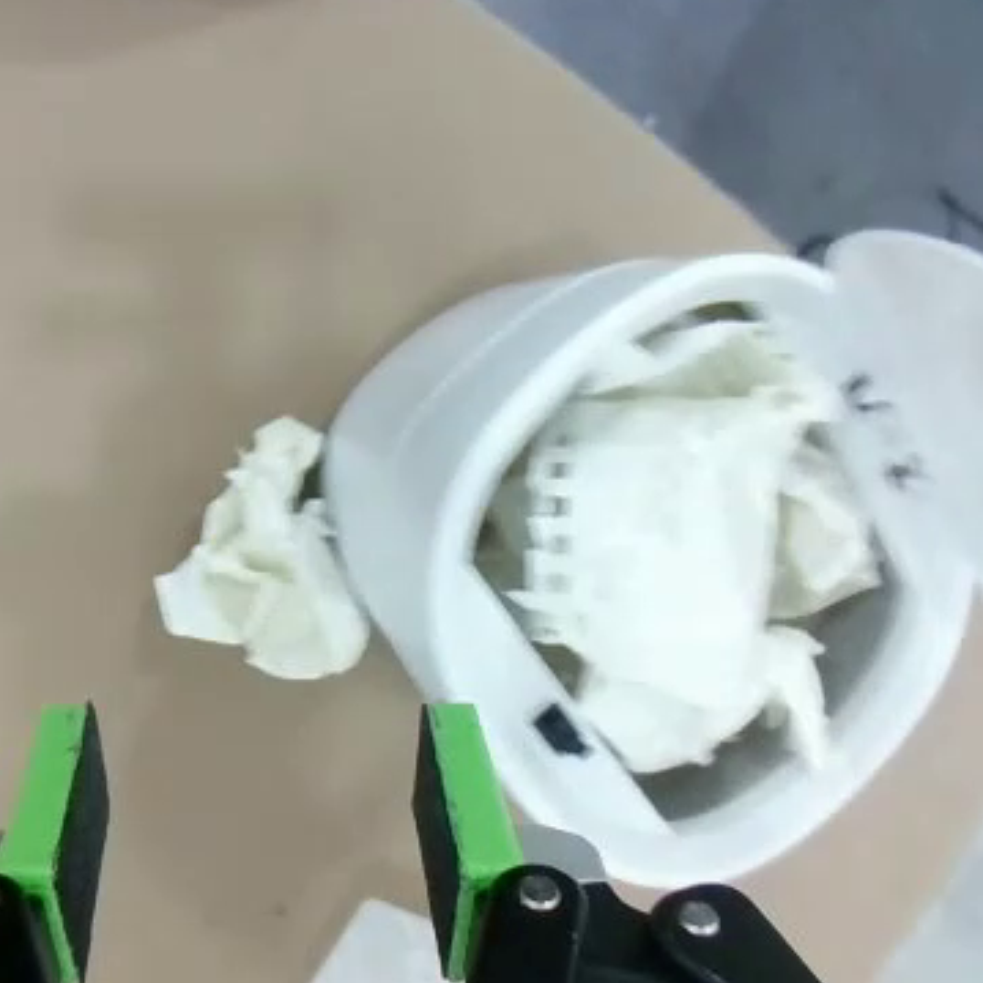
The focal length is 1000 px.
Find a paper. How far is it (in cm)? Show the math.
Position in the image: (258, 587)
Edges: (227, 471), (279, 678)
Span in the image = √((279 - 227)² + (678 - 471)²) = 213 px
Actual span ≈ 6.5 cm
Depth = focal length · actual span / span in the image = 1000 · 6.5 / 213 = 30.5 cm
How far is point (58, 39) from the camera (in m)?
0.274
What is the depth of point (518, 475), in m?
0.204
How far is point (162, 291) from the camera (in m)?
0.295
